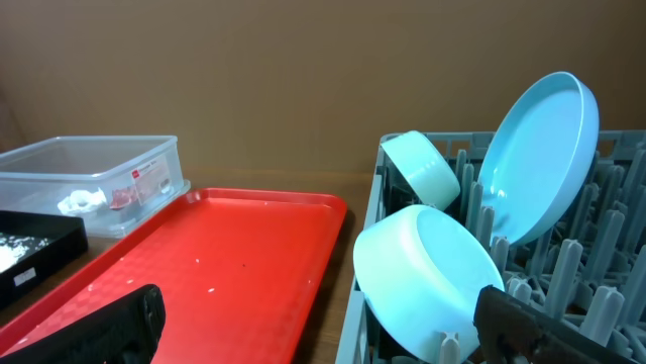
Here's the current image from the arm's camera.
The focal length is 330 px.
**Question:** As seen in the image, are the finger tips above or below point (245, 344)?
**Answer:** Above.

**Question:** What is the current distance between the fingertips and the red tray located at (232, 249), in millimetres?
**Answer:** Roughly 372 millimetres.

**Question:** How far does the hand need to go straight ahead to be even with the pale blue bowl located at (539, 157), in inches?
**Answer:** Roughly 10.0 inches.

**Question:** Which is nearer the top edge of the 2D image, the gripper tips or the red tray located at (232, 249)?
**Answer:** The red tray located at (232, 249).

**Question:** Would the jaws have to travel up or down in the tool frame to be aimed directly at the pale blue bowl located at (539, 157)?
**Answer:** Down.

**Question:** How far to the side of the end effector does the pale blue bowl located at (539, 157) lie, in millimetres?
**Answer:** Right: 232 millimetres.

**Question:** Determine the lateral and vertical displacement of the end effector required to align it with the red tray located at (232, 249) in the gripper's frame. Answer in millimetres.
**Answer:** Left: 120 millimetres; down: 196 millimetres.

